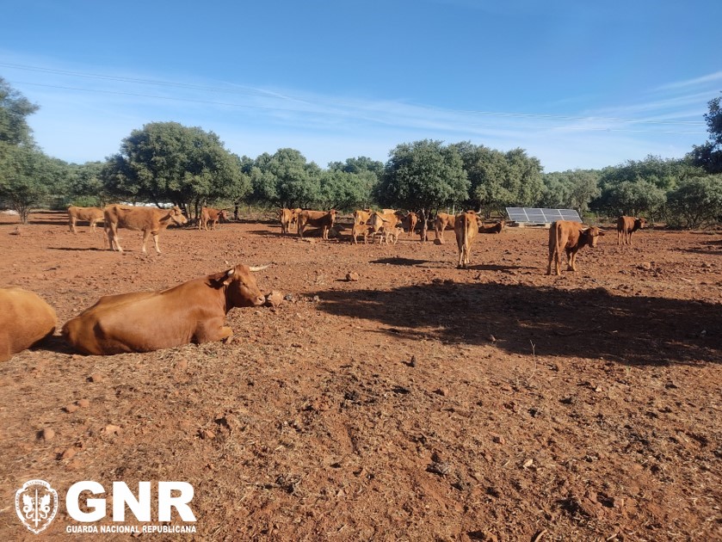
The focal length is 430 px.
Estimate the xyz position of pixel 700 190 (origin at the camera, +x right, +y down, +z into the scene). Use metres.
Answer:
(34.20, -8.12, 43.06)

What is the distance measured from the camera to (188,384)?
5.27 meters

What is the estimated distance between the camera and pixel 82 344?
19.7 feet

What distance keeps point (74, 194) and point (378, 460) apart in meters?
77.3

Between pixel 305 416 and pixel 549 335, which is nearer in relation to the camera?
pixel 305 416

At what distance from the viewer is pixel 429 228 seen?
3703 centimetres

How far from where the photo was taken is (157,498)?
11.0ft

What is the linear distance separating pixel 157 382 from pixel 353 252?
14.2 m

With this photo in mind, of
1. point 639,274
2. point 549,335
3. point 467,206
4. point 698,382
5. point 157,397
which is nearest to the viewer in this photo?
point 157,397

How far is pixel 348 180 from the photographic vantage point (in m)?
51.9

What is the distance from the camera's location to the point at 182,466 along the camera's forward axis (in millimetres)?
3773

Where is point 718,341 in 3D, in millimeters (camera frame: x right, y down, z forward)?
(6322, 1254, 7539)

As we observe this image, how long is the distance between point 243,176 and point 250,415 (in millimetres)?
37034

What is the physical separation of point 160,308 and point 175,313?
0.22m

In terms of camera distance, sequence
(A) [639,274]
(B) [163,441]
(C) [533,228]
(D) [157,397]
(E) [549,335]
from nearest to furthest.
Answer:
1. (B) [163,441]
2. (D) [157,397]
3. (E) [549,335]
4. (A) [639,274]
5. (C) [533,228]

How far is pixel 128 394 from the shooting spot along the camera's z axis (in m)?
4.96

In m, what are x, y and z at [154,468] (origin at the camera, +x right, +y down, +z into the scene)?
(-1.79, 1.71, 3.70)

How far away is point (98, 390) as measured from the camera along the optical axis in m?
5.06

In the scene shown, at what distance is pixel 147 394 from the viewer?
4996mm

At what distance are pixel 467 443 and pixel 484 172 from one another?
4201cm

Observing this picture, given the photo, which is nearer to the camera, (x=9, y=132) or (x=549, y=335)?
(x=549, y=335)

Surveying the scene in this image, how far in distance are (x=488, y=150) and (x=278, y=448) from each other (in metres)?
45.5
